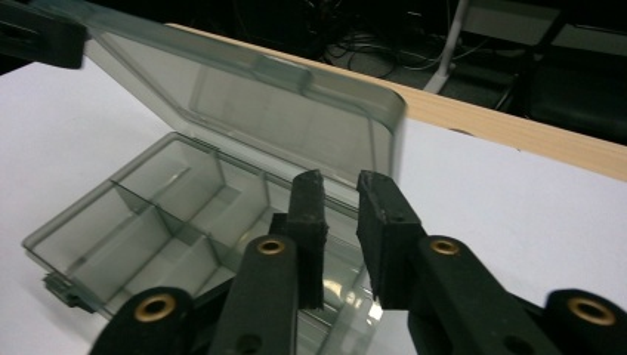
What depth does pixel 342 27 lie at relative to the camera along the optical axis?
6.163 ft

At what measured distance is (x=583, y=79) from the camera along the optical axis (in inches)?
31.39

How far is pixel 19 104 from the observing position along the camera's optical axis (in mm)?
380

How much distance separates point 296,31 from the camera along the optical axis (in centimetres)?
151.6

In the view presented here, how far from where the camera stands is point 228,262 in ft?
0.73

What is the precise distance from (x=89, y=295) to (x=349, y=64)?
165.5 cm

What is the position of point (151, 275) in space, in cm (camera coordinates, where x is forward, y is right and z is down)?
(23.0, -11.6, 7.1)

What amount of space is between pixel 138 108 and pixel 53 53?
0.735 ft

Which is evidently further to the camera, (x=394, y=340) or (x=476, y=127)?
(x=476, y=127)

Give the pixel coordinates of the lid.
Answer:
[244, 95]

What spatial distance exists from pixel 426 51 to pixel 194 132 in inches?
70.12

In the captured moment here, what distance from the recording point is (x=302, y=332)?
0.662ft

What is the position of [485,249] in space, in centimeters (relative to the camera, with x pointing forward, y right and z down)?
(24.1, 13.0, 5.4)

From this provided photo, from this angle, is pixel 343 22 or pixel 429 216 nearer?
pixel 429 216

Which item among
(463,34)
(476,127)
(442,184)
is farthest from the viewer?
(463,34)

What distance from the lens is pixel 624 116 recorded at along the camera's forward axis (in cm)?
70.0

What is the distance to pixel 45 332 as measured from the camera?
0.672 ft

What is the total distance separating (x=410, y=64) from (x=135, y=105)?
1.55 metres
